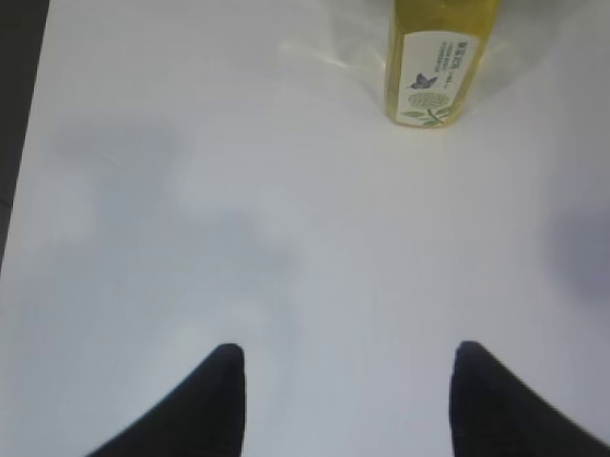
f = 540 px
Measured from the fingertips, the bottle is 26.4 cm away.
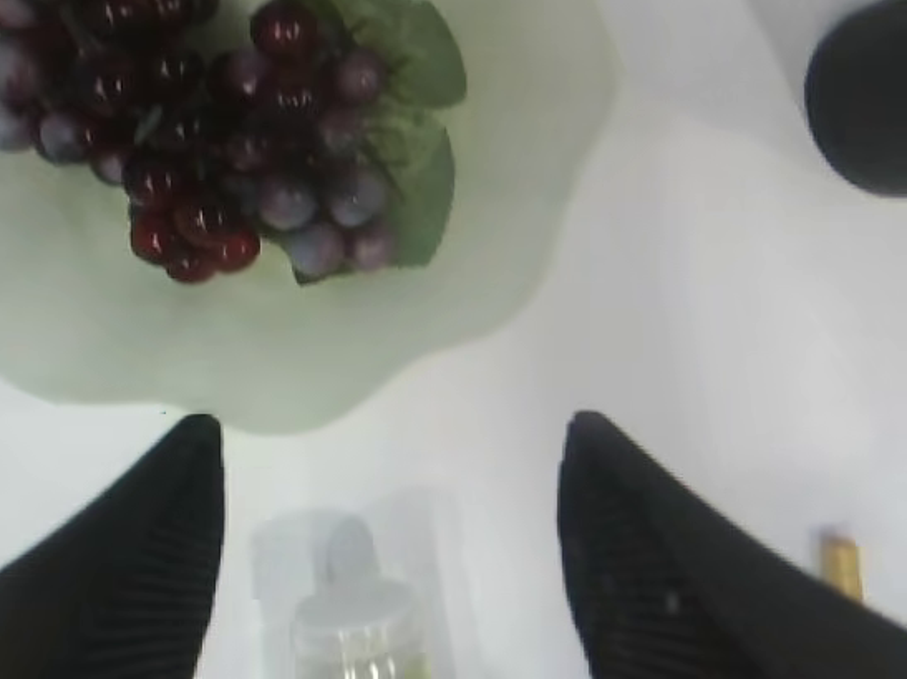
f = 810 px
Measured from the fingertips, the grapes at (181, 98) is 14.8 cm away.
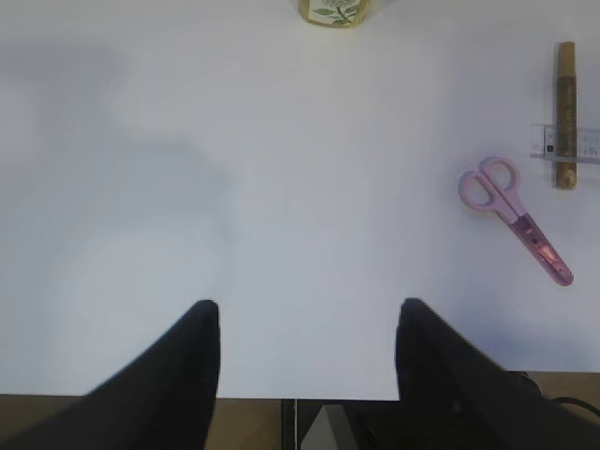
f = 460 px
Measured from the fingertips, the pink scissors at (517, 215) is 32.9 cm away.
